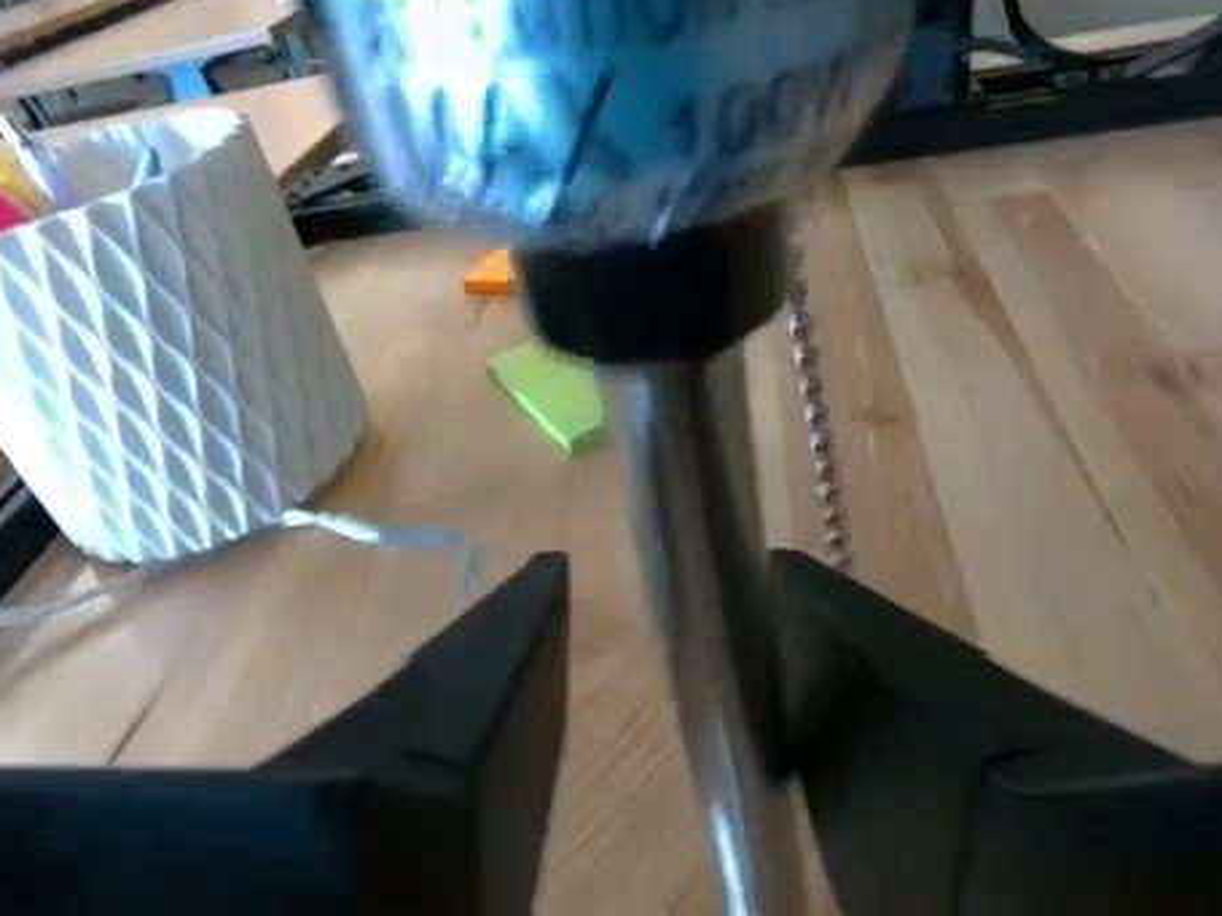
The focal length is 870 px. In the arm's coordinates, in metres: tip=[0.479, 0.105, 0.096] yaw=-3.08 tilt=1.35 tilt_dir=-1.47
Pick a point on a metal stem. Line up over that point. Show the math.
Metal stem: at (680, 401)
Spot straight below the gripper: below the picture
Error right in the picture ≈ 0.005 m
Error up in the picture ≈ -0.022 m, after correcting for the viewing angle (in raw pixels, the point is above the landing spot)
Picture right, in the arm's axes = (cos(yaw), sin(yaw)) = (cos(-3.08), sin(-3.08)) = (-0.998, -0.062)
Picture up, in the arm's axes = (-sin(yaw), cos(yaw)) = (0.062, -0.998)
Move = error right × picture right + error up × picture up = 0.005 × (-0.998, -0.062) + (-0.022) × (0.062, -0.998) = (-0.006, 0.022) m
Target = tip + move = (0.479, 0.105) + (-0.006, 0.022) = (0.473, 0.127) m
Length of the move = √((-0.006)² + 0.022²) = 0.023 m
Lined up before the move (within 0.02 m)? 0.023 ≥ 0.02, so no
